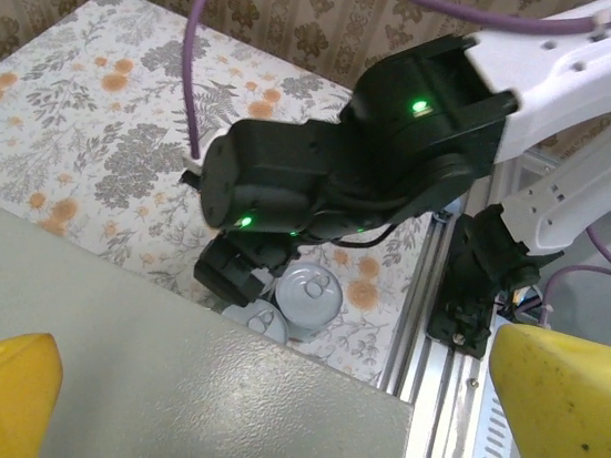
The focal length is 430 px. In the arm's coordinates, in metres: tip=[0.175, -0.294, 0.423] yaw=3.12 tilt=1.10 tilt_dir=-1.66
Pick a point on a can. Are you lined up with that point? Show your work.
Can: pixel (308, 291)
Spot straight below the gripper: (250, 403)
Gap right in the picture ≈ 0.087 m
Gap up in the picture ≈ 0.169 m
Picture right, in the arm's axes = (cos(yaw), sin(yaw)) = (cos(3.12), sin(3.12)) = (-1.000, 0.022)
Picture up, in the arm's axes = (-sin(yaw), cos(yaw)) = (-0.022, -1.000)
Move = gap right × picture right + gap up × picture up = 0.087 × (-1.000, 0.022) + 0.169 × (-0.022, -1.000) = (-0.091, -0.167) m
Goal = tip + move = (0.175, -0.294) + (-0.091, -0.167) = (0.084, -0.461) m
Distance to move = √((-0.091)² + (-0.167)²) = 0.190 m
Lined up (within 0.02 m)? 0.190 ≥ 0.02, so no
